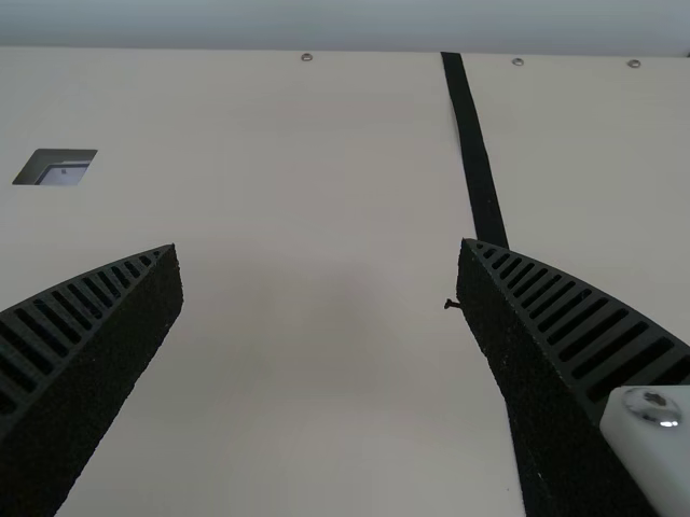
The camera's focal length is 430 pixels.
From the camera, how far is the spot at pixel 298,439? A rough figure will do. I'd estimate 25 centimeters.
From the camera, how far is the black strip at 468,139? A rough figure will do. I'd estimate 42 centimeters.
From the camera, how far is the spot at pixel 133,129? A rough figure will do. I'd estimate 44 centimeters.
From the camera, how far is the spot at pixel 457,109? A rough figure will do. I'd estimate 45 centimeters.
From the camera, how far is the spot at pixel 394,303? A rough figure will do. I'd estimate 31 centimeters.
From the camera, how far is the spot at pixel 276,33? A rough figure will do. I'd estimate 56 centimeters.
